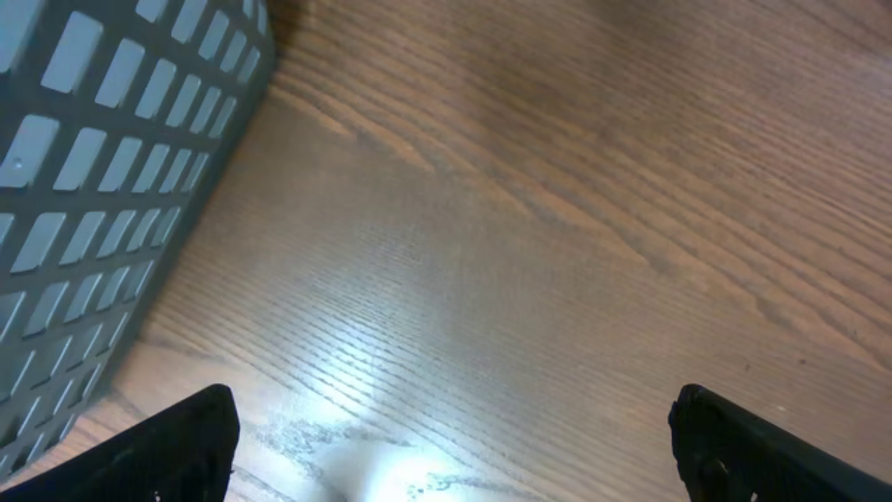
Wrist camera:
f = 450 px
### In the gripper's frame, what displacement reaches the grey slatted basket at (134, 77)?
124 mm to the left, then 56 mm up, then 118 mm forward

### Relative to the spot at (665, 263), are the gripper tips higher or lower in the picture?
Lower

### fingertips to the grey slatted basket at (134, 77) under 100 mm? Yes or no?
No

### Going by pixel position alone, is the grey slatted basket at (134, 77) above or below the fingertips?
Above

